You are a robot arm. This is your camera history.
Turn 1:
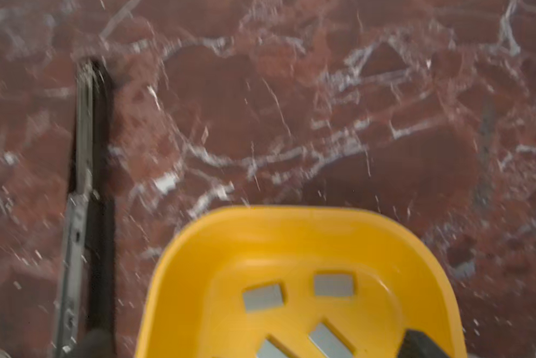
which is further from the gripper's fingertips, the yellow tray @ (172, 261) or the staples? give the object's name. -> The staples
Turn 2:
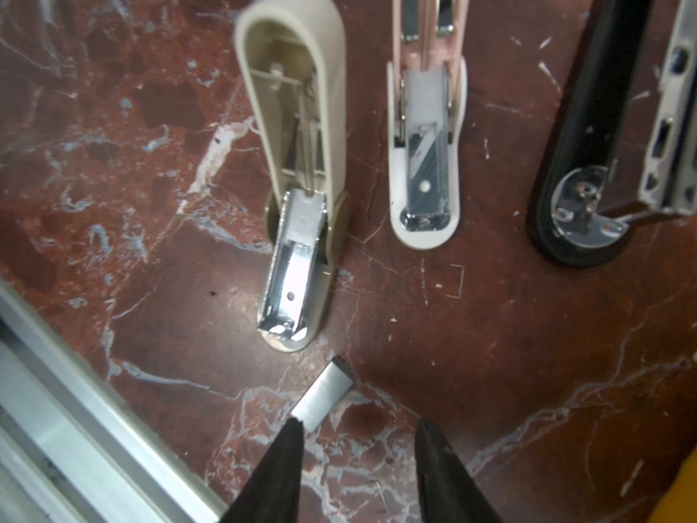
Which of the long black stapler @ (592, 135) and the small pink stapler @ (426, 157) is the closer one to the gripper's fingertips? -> The small pink stapler
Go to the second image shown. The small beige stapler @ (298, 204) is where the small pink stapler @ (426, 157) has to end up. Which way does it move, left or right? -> Left
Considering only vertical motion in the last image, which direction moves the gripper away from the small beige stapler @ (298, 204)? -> Down
